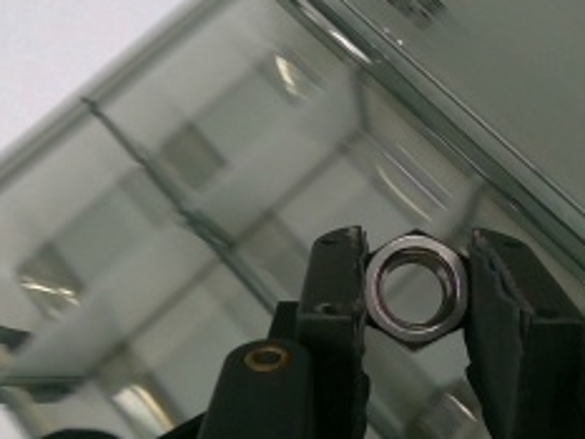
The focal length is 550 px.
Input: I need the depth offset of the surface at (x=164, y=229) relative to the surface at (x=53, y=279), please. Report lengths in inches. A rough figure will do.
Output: -2 inches
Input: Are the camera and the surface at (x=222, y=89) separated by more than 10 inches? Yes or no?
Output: No
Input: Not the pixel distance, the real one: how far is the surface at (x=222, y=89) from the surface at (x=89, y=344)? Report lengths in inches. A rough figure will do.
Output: 4 inches
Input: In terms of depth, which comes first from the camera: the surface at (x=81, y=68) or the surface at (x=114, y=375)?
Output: The surface at (x=114, y=375)
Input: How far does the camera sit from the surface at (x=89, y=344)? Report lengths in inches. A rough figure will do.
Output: 7 inches
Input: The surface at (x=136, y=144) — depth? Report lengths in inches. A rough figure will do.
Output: 8 inches
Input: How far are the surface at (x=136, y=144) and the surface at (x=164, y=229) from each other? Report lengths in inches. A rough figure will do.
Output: 2 inches
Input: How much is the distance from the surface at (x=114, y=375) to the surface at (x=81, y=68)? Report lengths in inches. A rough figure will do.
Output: 5 inches
